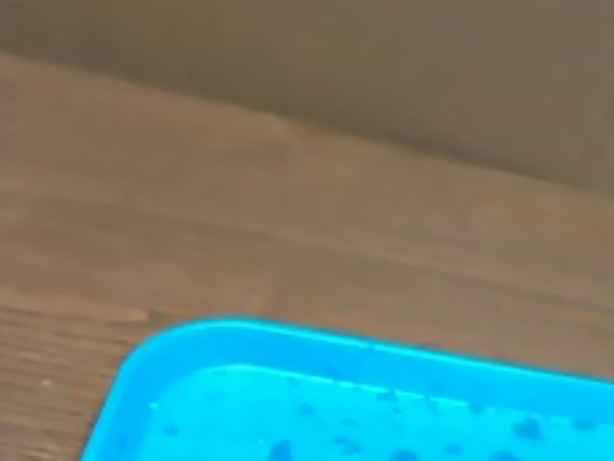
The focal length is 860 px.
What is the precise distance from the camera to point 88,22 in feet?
1.947

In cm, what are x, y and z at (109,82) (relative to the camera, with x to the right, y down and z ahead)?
(-12.3, -9.5, 59.3)

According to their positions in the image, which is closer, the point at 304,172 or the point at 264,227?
the point at 264,227

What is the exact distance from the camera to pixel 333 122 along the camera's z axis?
604mm

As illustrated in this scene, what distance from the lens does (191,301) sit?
0.407 meters

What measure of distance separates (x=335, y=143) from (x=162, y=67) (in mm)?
125

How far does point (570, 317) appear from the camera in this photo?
0.451 m

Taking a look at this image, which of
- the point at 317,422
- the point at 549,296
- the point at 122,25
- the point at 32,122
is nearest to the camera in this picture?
the point at 317,422

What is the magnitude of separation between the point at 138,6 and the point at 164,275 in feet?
0.763

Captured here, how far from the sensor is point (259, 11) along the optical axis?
571 millimetres

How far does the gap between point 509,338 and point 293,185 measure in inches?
6.57

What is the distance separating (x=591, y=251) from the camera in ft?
1.703

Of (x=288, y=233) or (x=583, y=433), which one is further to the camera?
(x=288, y=233)

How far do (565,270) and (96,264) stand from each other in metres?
0.258

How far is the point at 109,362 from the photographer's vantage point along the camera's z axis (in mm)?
363

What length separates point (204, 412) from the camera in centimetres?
34.1

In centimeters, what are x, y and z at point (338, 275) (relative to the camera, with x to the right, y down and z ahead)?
(1.8, 2.3, 44.7)

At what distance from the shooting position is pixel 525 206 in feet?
1.829

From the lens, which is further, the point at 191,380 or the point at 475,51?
the point at 475,51

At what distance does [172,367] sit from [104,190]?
15.2 cm

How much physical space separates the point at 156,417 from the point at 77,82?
0.308m

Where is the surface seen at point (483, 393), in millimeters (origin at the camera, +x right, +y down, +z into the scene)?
(78, 73, 371)

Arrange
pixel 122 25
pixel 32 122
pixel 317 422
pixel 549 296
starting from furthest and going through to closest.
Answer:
pixel 122 25 → pixel 32 122 → pixel 549 296 → pixel 317 422
